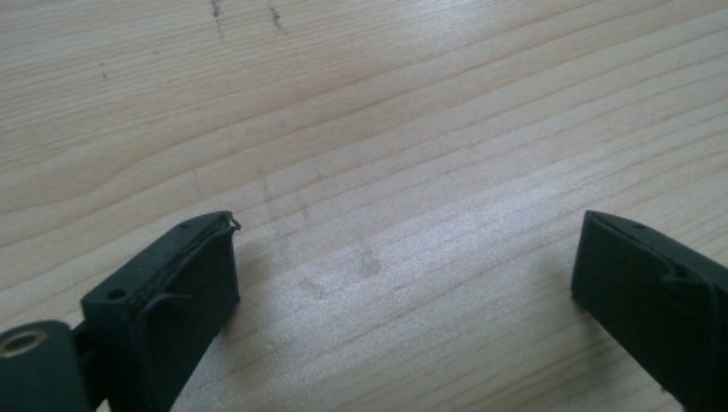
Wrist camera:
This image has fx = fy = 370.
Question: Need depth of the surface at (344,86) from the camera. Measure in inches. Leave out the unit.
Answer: 5.1

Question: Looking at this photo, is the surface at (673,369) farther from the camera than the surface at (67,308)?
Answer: no

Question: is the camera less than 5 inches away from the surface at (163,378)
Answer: yes

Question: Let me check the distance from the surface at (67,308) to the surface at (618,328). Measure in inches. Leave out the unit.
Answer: 5.3

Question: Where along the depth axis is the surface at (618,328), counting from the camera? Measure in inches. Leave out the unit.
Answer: 3.0

